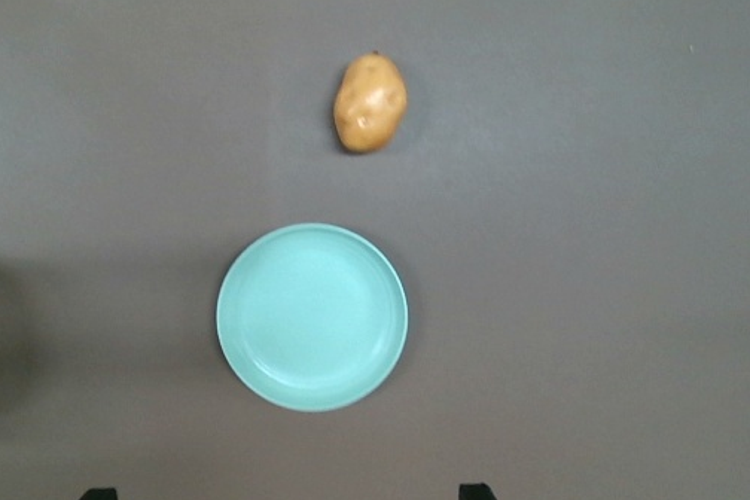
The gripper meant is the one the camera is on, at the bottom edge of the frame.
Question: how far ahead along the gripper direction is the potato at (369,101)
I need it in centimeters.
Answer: Roughly 40.0 centimeters.

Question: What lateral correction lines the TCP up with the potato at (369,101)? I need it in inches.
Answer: 1.7 inches right, approximately.

